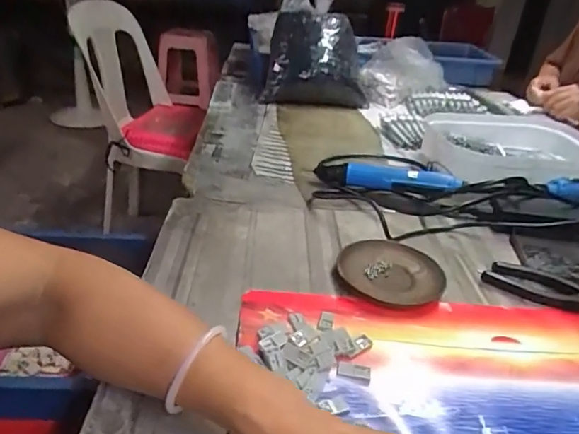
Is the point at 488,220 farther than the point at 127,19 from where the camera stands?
No

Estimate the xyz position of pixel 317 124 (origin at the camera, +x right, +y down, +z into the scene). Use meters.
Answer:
(0.060, -0.198, 1.007)

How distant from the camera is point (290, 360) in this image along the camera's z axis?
1.302 feet

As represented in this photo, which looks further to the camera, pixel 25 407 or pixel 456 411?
pixel 25 407

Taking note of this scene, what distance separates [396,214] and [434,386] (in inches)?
11.93

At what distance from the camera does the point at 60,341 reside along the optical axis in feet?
1.116

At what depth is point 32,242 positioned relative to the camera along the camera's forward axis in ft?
1.128

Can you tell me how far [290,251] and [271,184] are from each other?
0.604ft

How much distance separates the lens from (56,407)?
51.1cm

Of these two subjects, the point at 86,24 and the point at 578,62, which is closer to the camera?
the point at 578,62

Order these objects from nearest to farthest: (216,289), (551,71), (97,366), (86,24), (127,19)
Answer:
(97,366)
(216,289)
(551,71)
(86,24)
(127,19)

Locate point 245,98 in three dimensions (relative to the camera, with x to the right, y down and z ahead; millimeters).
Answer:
(-107, -288, 1147)

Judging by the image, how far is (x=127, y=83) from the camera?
176.5 cm

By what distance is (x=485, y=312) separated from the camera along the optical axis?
0.499 metres

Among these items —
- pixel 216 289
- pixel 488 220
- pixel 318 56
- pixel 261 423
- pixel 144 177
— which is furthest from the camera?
pixel 144 177

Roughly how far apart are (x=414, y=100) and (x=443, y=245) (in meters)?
0.660

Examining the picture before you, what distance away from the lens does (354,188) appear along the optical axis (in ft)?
2.384

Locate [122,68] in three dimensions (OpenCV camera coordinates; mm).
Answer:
(-593, -528, 1676)

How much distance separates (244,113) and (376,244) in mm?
578

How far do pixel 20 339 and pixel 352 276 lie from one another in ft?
1.045

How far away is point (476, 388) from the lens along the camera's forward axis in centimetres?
40.5

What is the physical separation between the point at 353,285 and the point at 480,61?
123.3cm

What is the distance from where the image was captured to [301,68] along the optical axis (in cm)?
111.6
